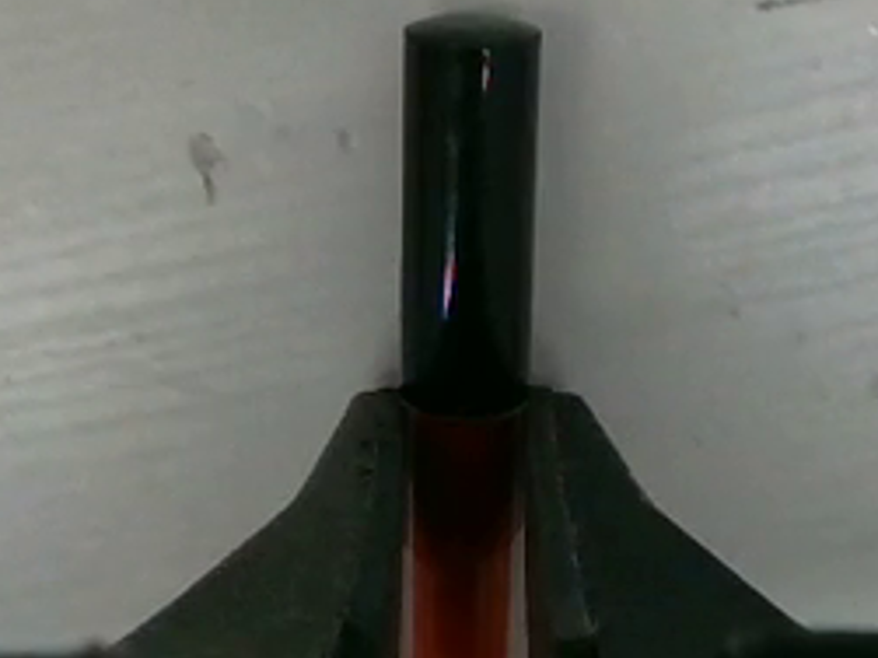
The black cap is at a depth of 12.6 centimetres.
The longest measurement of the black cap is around 4.0 centimetres.
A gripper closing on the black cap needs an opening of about 1.3 centimetres.
